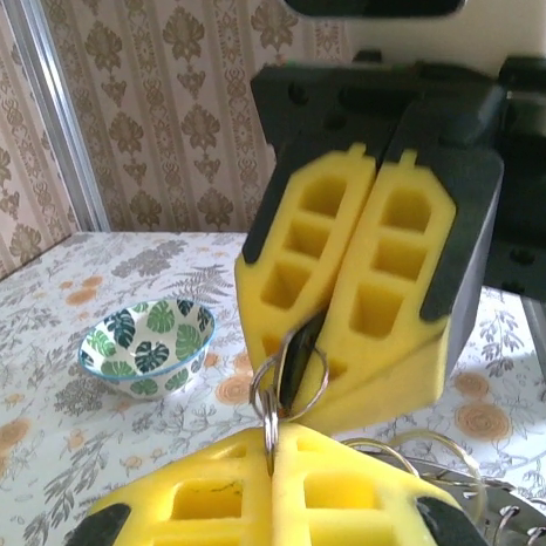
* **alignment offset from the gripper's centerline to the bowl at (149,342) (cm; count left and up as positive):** [+11.9, -18.4]
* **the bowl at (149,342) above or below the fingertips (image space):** above
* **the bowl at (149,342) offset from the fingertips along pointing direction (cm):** 31.8
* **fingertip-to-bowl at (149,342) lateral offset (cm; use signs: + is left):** +11.9
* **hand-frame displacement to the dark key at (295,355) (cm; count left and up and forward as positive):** [-0.5, +1.4, +1.3]
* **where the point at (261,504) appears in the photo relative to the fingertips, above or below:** below
